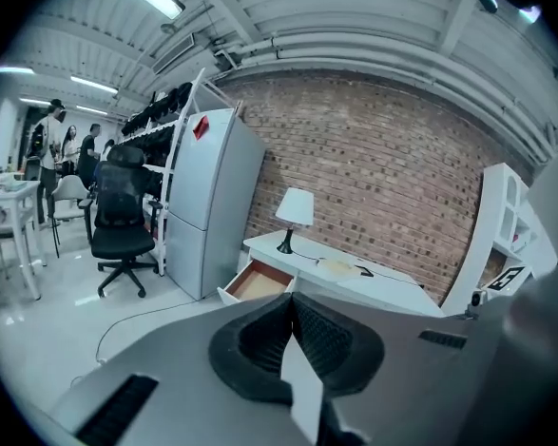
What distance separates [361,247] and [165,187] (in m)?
1.775

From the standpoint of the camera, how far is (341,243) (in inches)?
46.66

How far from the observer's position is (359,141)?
1.055 meters

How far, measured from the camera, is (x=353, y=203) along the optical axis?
3.703ft

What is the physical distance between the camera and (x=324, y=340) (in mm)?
61

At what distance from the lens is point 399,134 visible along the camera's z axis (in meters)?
0.909

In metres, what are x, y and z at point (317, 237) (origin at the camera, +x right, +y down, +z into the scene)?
(0.352, 0.129, 1.263)

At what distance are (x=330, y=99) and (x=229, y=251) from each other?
1.802 meters

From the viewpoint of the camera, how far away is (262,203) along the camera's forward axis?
4.766 ft

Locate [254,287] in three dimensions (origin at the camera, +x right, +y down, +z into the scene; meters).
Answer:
(-0.157, 0.402, 0.845)

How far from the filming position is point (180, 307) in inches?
37.96

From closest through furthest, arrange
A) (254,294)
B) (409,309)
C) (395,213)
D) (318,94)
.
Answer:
(409,309)
(254,294)
(395,213)
(318,94)

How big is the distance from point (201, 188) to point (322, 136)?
3.680 feet

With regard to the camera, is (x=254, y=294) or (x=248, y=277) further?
(x=248, y=277)

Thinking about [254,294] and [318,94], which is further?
[318,94]

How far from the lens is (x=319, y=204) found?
1239mm

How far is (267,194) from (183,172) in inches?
30.53

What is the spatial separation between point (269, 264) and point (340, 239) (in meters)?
0.700

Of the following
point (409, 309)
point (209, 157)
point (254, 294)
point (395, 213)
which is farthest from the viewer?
point (395, 213)

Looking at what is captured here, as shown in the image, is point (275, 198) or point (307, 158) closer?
point (307, 158)

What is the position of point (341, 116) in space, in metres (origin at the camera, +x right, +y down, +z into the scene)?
(0.569, -0.997, 1.088)

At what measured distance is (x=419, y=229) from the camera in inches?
35.98

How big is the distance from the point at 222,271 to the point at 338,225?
1.182 m
